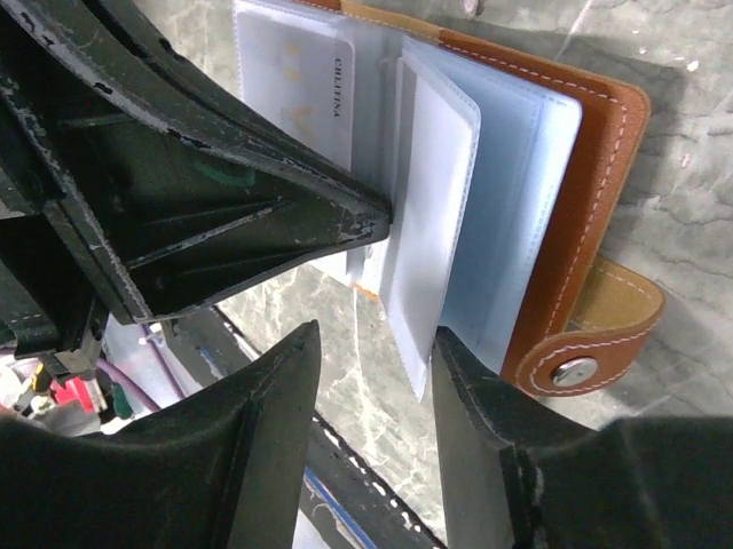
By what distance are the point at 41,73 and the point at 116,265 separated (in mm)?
48

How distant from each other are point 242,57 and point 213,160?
2.53 inches

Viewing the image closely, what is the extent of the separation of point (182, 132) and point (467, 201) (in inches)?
2.79

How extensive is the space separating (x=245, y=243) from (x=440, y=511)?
15.7cm

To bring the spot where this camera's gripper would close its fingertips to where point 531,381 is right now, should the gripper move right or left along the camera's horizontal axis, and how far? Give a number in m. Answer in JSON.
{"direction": "right", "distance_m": 0.035}

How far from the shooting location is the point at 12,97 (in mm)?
100

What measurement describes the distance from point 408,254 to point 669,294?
0.229 feet

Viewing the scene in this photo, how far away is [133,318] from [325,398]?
0.487 ft

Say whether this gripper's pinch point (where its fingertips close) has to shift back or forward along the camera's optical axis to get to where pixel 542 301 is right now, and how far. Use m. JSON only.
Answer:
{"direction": "back", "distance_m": 0.027}

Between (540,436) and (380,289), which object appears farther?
(380,289)

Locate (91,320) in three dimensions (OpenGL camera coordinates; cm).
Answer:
(-7.3, -1.2, -13.6)

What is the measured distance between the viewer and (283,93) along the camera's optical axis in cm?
17.0

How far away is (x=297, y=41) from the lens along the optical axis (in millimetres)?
155

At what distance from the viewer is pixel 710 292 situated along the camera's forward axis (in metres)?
0.104

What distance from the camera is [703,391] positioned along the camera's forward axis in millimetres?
113

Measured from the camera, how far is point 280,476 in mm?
97

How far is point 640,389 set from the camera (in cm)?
12.6

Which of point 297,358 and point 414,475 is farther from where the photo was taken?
point 414,475

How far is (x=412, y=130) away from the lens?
133 millimetres

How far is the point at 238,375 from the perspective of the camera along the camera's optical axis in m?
0.102

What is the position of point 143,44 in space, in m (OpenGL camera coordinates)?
(-0.054, 0.056, -0.123)

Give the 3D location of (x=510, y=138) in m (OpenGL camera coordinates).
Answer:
(0.032, 0.030, -0.108)

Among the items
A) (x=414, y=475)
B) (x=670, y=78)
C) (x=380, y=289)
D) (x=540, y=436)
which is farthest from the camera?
(x=414, y=475)

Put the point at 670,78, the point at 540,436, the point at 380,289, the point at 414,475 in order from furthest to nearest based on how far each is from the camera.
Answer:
the point at 414,475 > the point at 380,289 > the point at 670,78 > the point at 540,436

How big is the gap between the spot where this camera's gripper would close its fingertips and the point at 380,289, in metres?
0.036

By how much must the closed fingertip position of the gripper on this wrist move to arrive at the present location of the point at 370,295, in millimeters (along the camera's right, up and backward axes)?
(0, 9, -52)

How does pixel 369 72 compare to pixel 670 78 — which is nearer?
pixel 670 78
